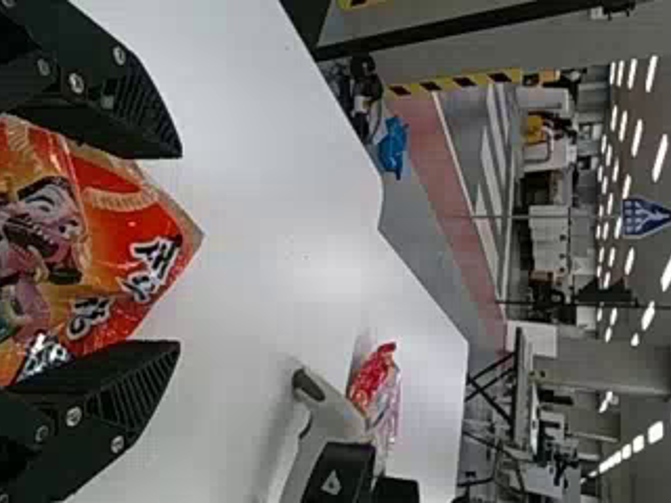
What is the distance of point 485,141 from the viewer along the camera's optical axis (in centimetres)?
603.5

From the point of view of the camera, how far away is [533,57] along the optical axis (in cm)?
224.2

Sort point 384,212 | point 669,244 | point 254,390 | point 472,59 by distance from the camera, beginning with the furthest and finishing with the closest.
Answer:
point 669,244, point 384,212, point 472,59, point 254,390

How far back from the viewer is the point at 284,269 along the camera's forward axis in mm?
491

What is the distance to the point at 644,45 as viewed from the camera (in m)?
2.057

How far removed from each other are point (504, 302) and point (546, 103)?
12.347 feet

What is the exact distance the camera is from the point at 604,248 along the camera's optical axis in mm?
10776

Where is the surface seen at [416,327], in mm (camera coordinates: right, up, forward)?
(194, -184, 1094)

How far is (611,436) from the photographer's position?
27.587ft

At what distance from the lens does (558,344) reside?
8338mm

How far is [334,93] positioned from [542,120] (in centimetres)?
838.0

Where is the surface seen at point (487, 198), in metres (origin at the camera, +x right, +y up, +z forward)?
(2.123, 0.749, 6.344)

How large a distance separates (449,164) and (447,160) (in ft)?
0.247

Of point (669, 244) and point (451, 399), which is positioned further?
point (669, 244)

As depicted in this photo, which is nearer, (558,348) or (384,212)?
(384,212)

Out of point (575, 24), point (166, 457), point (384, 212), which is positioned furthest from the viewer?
point (384, 212)

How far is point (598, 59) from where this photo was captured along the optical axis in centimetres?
216.4

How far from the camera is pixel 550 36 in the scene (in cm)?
213.5

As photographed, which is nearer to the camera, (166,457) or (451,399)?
(166,457)

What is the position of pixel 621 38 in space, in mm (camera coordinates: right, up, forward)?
(1312, 978, 2059)

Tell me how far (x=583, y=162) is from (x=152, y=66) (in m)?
12.057

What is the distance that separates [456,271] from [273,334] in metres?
4.556

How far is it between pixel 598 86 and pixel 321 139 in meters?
12.027
